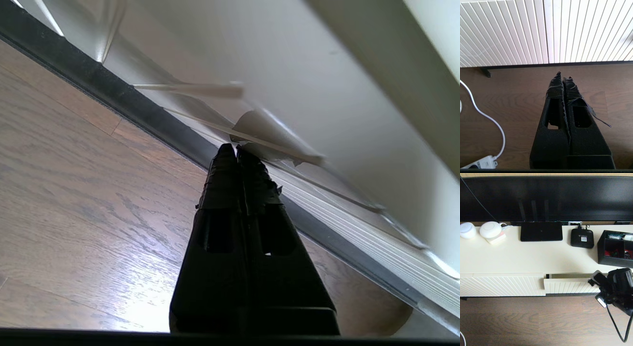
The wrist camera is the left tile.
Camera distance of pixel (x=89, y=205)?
about 479mm

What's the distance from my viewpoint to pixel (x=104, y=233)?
about 492mm

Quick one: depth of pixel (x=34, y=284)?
about 448mm

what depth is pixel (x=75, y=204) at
about 471mm

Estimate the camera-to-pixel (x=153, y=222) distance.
about 523mm

